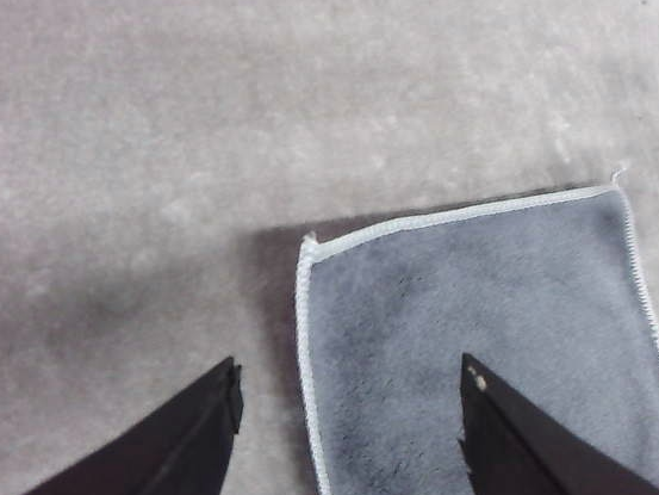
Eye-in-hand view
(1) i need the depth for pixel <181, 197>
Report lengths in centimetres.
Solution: 21.1
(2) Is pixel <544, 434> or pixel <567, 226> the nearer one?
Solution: pixel <544, 434>
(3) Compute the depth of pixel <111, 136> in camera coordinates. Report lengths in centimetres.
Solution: 20.5
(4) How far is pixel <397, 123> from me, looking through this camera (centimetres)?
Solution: 27.8
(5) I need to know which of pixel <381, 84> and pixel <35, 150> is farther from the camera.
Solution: pixel <381, 84>
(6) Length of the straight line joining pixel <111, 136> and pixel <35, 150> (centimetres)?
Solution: 2.6
